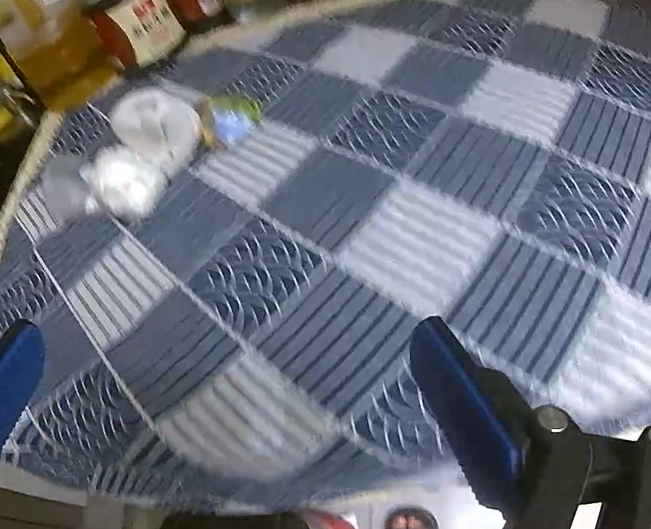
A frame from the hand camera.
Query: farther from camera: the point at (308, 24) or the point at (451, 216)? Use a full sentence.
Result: Between the point at (308, 24) and the point at (451, 216), the more distant from the lens is the point at (308, 24).
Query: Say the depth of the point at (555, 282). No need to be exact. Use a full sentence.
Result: The camera sees the point at (555, 282) at a depth of 23 cm.
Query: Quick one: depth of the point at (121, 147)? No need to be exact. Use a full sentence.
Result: The point at (121, 147) is at a depth of 32 cm.
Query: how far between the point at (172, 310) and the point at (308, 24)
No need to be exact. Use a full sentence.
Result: The distance of the point at (172, 310) from the point at (308, 24) is about 33 cm.
